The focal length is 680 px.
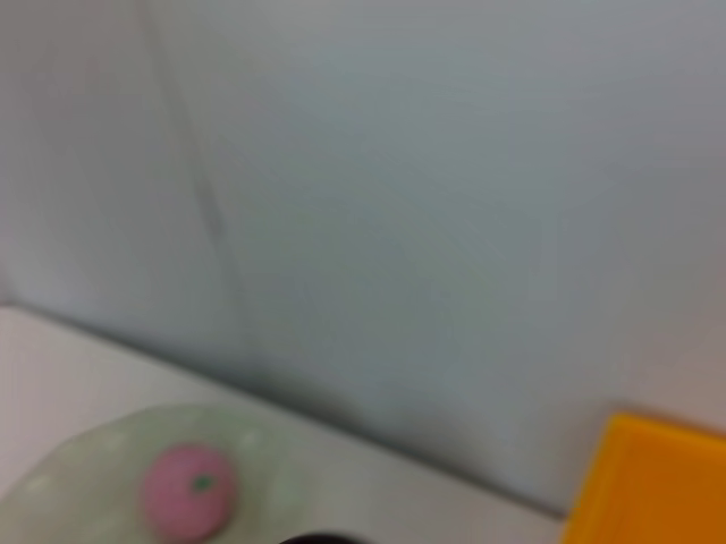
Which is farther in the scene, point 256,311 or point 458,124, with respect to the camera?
point 256,311

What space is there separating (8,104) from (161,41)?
0.791ft

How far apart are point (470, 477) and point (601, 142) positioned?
11.65 inches

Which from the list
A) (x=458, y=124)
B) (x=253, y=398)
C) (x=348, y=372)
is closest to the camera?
(x=458, y=124)

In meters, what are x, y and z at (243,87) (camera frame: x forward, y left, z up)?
(0.453, 0.083, 0.122)

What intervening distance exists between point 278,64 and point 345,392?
0.274 meters

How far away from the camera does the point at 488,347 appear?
0.444m

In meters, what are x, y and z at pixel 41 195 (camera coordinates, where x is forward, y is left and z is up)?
(0.687, 0.326, 0.077)

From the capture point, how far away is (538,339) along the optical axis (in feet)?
1.366

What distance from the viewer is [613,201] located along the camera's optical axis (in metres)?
0.341

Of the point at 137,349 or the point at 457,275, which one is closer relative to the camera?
the point at 457,275

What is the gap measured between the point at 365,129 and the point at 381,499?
0.878ft

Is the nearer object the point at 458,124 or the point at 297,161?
the point at 458,124

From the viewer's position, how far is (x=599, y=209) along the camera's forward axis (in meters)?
0.347

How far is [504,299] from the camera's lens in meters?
0.415

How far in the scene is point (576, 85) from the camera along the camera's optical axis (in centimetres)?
32.2

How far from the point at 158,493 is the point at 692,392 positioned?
34.6 cm

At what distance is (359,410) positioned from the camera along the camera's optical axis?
57.2 centimetres

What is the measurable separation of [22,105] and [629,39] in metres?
0.531

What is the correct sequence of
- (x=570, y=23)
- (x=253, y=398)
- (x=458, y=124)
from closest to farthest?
(x=570, y=23) → (x=458, y=124) → (x=253, y=398)

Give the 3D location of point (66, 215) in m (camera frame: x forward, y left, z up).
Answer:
(0.681, 0.299, 0.056)

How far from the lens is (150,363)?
27.43 inches

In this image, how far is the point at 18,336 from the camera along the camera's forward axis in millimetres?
784
